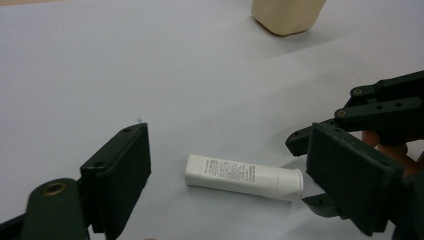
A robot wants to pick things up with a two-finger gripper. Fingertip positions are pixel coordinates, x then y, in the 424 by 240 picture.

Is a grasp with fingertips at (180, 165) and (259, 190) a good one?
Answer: No

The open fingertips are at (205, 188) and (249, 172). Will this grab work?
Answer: No

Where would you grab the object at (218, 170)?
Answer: [[238, 208], [241, 159]]

